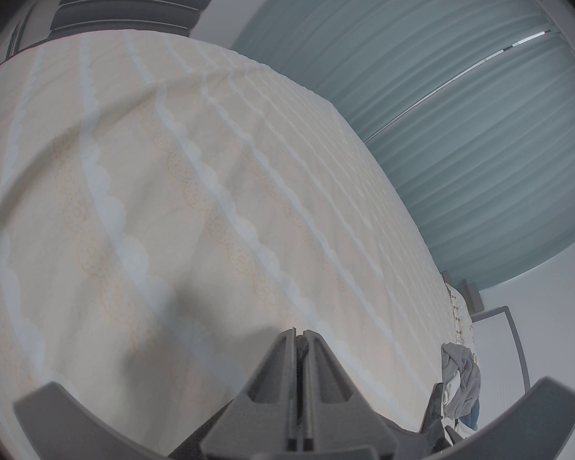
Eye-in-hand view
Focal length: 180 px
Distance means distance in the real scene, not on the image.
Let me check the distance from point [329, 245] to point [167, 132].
About 202 millimetres.
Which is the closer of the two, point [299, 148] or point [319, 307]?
Point [319, 307].
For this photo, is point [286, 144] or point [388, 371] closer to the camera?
Point [388, 371].
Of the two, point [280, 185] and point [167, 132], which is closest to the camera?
Point [167, 132].
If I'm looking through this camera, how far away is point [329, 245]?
About 204 millimetres.
